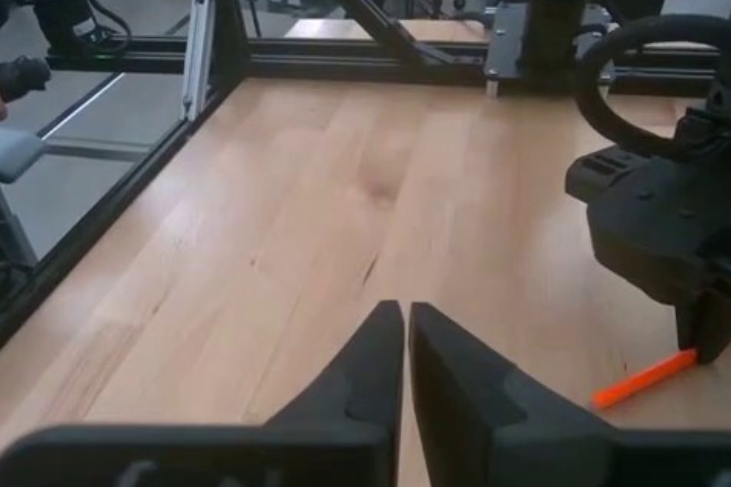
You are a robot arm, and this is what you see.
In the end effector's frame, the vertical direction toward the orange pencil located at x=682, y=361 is down.
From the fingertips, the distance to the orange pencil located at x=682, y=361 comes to 25cm.
